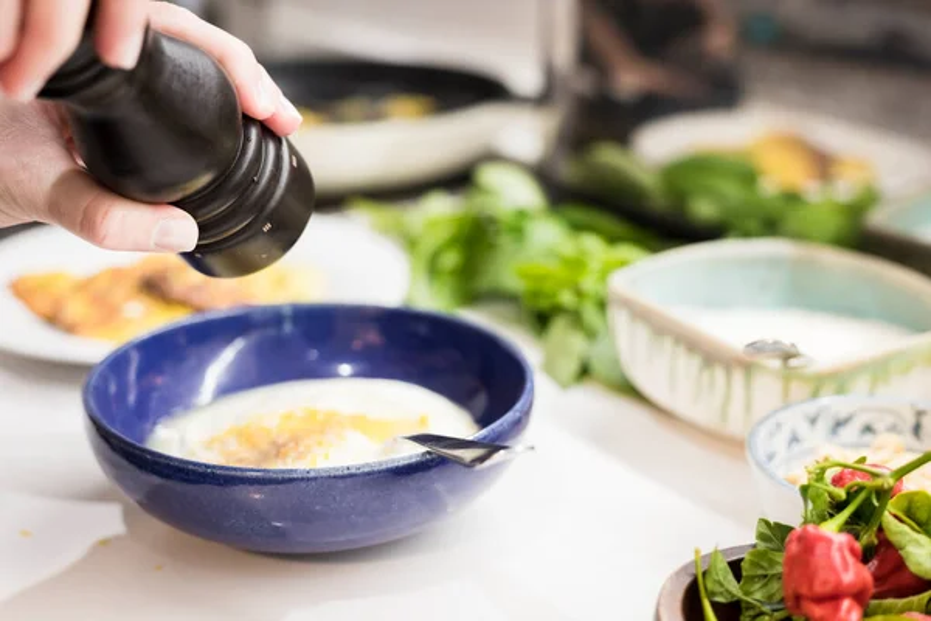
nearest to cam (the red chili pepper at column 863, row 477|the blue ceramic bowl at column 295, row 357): red chili pepper
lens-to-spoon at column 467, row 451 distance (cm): 69.6
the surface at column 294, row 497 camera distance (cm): 68.7
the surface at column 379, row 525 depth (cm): 70.3
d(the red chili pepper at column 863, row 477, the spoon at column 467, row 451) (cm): 14.7
